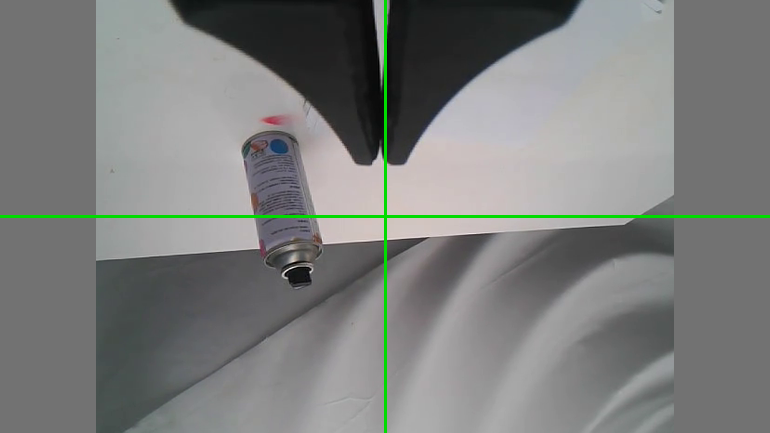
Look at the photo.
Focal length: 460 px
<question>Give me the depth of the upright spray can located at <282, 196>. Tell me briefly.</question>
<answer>0.448 m or so.</answer>
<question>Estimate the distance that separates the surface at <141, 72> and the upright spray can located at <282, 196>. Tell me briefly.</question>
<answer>Best guess: 0.152 m.</answer>
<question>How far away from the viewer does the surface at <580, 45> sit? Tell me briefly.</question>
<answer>Approximately 0.493 m.</answer>
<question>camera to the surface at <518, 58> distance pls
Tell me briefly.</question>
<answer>It's 0.482 m away.</answer>
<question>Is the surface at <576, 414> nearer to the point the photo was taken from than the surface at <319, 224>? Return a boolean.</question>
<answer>False</answer>
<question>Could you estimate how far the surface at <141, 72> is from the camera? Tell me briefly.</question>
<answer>It's roughly 0.377 m from the lens.</answer>
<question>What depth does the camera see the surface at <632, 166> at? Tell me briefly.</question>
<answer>0.826 m, roughly.</answer>
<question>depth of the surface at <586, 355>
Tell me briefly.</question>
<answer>That's 1.166 m.</answer>
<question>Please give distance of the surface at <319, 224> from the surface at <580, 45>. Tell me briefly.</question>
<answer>My estimate is 0.412 m.</answer>
